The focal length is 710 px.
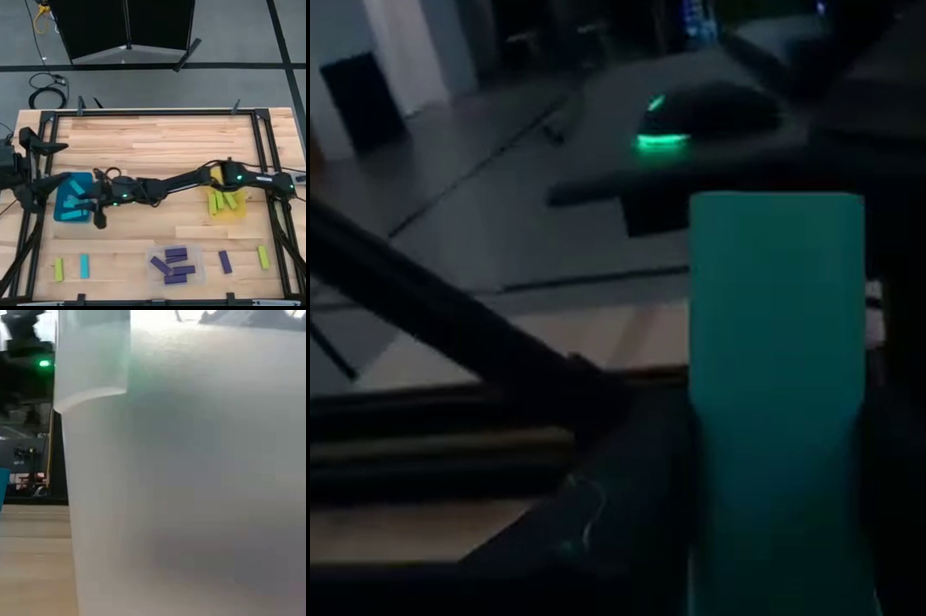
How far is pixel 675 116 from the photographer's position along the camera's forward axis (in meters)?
0.597

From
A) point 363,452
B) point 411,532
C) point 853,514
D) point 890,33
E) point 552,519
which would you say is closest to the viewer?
point 552,519

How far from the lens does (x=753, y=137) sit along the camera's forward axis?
21.65 inches

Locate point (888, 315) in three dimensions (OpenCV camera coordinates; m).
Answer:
(0.111, 0.003, 0.279)

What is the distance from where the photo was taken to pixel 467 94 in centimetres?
558.8

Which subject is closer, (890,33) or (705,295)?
(705,295)

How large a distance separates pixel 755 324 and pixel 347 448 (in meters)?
0.344

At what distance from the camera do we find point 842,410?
0.301ft

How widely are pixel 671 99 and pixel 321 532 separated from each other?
1.406 ft

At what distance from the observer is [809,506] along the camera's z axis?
92 mm

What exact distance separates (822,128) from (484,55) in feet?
17.864

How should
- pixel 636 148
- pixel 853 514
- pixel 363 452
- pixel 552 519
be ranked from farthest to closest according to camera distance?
1. pixel 636 148
2. pixel 363 452
3. pixel 853 514
4. pixel 552 519

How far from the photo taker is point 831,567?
9.1 centimetres

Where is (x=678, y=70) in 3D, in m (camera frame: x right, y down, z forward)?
(0.075, -0.295, 0.867)

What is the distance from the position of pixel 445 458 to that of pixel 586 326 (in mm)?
142

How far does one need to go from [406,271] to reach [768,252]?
235 mm

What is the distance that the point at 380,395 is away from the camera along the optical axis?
0.420m

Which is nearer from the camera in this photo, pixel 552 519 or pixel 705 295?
pixel 552 519

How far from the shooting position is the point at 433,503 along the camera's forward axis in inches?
13.79

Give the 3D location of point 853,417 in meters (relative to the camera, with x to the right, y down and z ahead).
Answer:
(0.032, 0.015, 0.092)

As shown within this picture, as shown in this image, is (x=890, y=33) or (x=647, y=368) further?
(x=647, y=368)

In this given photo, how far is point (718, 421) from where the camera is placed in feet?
0.308
